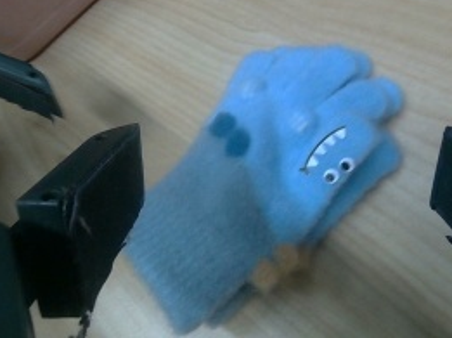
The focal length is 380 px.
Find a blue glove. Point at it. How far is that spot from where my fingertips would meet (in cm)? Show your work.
Where the fingertips would meet: pixel (280, 158), depth ~ 11.2 cm
Blue glove: pixel (283, 174), depth ~ 16.0 cm
Forward = object depth - fingertip depth = 16.0 - 11.2 = 4.8 cm
Right of the fingertips ~ 0.5 cm
Down from the fingertips ~ 1.0 cm
Straight-line distance = sqrt(forward**2 + right**2 + down**2) = sqrt(4.8**2 + 0.5**2 + 1.0**2) = 4.9 cm
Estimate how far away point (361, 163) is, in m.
0.154
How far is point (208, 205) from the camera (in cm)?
15.7
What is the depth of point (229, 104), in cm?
18.6
